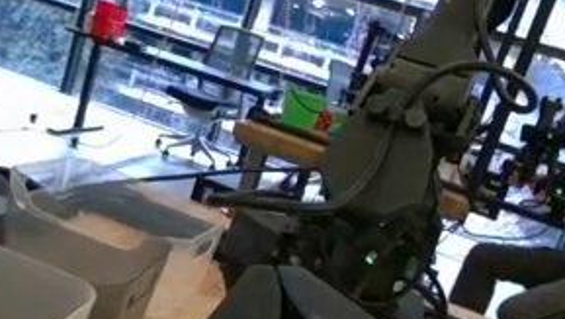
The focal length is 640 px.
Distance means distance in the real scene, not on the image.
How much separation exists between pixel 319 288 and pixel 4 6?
5.390m

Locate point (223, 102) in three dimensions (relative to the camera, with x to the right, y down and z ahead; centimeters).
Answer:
(-41.4, -38.5, 436.5)

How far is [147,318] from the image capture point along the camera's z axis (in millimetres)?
558

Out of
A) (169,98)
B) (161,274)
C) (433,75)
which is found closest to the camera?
(433,75)

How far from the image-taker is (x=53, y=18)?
187.46 inches

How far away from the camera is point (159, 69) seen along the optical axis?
4507mm

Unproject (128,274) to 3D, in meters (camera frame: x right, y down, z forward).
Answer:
(-0.134, 0.100, 0.534)

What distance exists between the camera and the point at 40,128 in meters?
4.430

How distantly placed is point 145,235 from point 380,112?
0.414 metres

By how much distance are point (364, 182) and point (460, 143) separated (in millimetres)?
74

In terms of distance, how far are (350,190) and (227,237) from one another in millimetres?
383

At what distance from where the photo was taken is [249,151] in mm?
2108

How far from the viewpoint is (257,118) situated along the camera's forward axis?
2174mm

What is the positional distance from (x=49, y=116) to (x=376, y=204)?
461.2 centimetres

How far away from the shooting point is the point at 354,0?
4.203m

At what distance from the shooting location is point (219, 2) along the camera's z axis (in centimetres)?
443.1

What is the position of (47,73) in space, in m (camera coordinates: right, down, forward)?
(-1.830, -0.667, 4.805)

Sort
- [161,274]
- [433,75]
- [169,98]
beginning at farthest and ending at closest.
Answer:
[169,98], [161,274], [433,75]

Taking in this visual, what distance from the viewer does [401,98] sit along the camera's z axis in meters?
0.445

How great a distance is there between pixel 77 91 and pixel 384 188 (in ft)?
15.343

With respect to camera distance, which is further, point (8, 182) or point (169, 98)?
point (169, 98)

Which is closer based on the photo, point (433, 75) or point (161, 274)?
point (433, 75)
